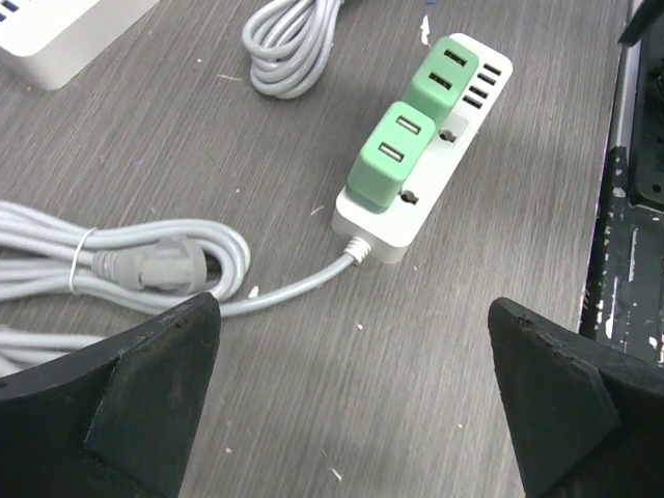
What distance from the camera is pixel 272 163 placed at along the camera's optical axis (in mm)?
290

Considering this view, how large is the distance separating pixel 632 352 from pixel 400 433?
5.93 inches

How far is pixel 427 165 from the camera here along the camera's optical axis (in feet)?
0.849

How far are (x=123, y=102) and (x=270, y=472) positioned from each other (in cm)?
24.4

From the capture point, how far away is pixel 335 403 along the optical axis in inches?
9.60

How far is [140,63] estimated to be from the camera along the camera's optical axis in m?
0.310

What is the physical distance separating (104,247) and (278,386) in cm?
12.0

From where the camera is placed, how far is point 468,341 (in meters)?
0.258

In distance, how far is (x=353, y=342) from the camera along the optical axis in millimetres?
255

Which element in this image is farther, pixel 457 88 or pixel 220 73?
pixel 220 73

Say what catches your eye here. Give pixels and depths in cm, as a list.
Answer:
- strip [390, 229]: 24.5 cm

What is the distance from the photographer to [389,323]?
0.851 feet

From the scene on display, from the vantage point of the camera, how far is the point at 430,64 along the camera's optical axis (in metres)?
0.224

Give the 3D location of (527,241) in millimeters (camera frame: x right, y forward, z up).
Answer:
(126, 280, 5)

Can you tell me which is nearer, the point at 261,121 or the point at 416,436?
the point at 416,436

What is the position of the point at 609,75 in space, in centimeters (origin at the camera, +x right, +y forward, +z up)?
(21.3, 32.9, 13.3)

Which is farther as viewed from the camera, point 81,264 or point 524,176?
point 524,176

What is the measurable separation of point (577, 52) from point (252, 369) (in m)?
0.331
